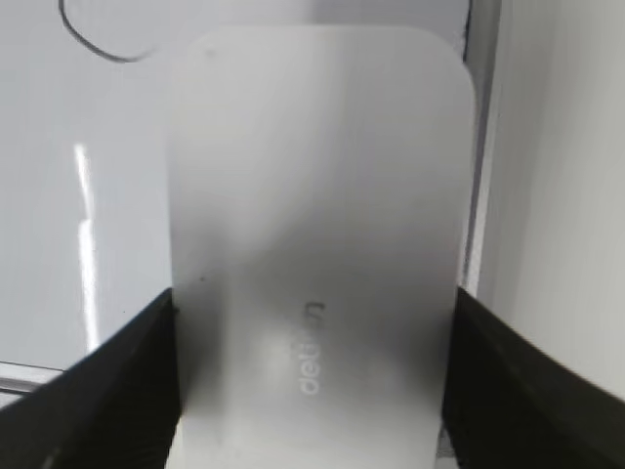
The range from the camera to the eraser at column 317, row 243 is 0.10 meters.
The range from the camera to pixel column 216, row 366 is 0.11 meters.
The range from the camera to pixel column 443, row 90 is 0.10 meters.
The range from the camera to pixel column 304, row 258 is 0.11 meters.
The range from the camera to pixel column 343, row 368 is 0.11 meters.
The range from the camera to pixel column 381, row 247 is 0.10 meters.
